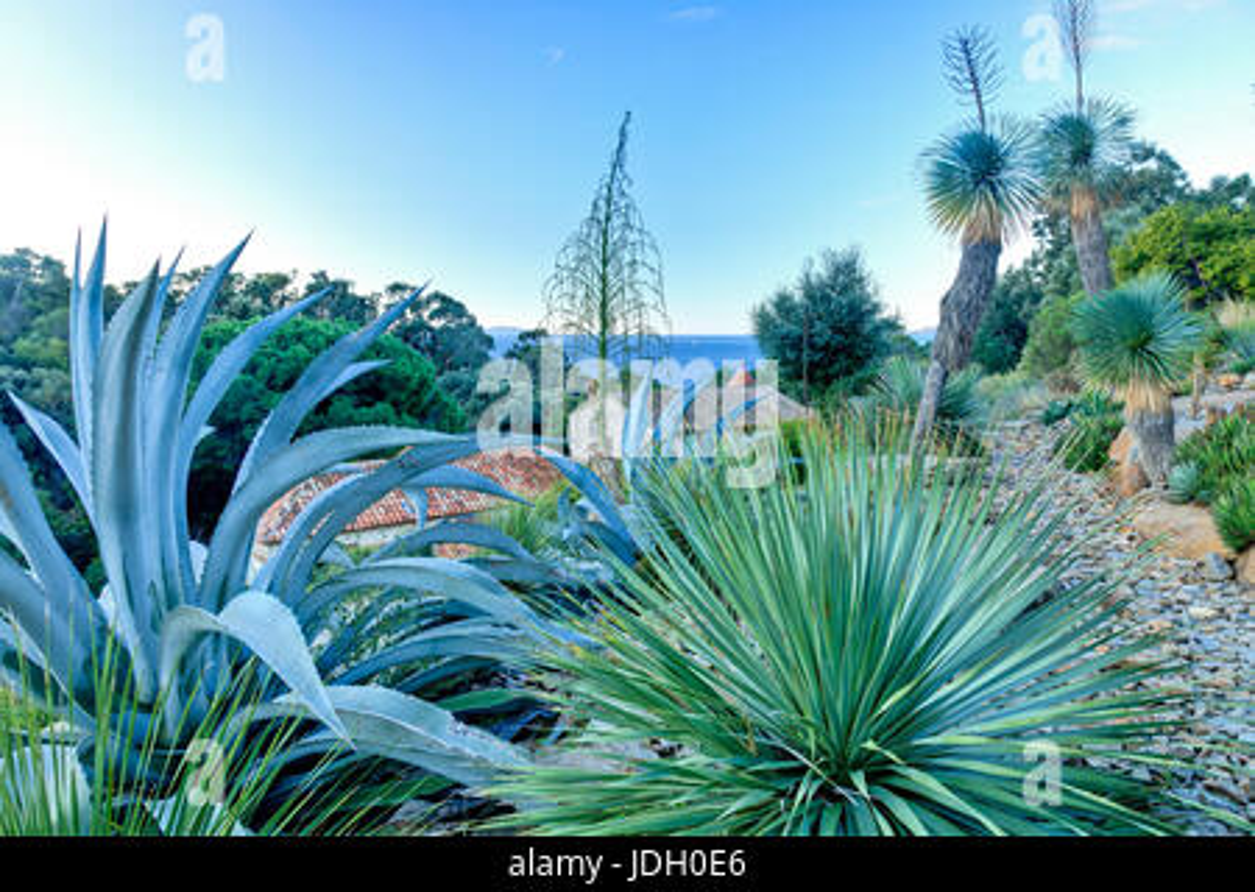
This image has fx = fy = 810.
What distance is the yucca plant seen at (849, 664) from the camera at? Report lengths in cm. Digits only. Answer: 159.0
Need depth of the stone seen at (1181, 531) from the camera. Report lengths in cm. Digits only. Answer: 378.3
